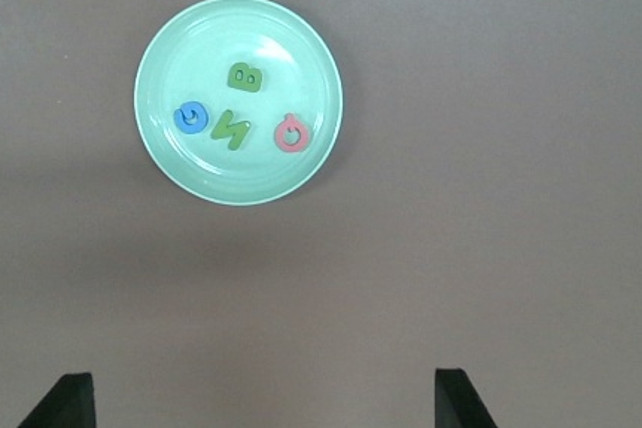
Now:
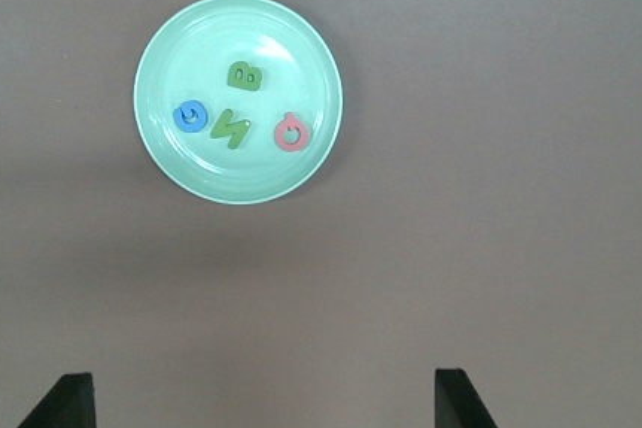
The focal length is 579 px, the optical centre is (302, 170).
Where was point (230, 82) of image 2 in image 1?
[230, 83]
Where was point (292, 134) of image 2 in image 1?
[292, 136]
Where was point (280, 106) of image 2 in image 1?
[281, 107]
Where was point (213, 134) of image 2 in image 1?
[214, 135]
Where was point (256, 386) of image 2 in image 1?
[257, 387]
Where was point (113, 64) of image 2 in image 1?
[114, 65]
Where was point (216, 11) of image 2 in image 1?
[217, 12]
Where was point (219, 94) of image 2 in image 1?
[220, 95]
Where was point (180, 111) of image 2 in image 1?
[181, 112]
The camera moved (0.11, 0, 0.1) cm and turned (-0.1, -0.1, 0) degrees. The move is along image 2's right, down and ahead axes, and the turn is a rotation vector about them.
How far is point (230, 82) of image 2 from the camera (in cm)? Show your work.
Same point in image 1: (230, 83)
Lens distortion: small
Corrected for the turn = (230, 83) rotated by (0.1, 0.1, 0) degrees = (231, 82)
Shift in x = 231 - 230 = 1 px, too small to triangulate
Estimated depth ~ 56.6 cm
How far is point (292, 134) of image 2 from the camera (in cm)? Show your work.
Same point in image 1: (292, 136)
Lens distortion: small
Corrected for the turn = (292, 136) rotated by (0.1, 0.1, 0) degrees = (293, 135)
Shift in x = 293 - 292 = 1 px, too small to triangulate
Estimated depth ~ 57.0 cm
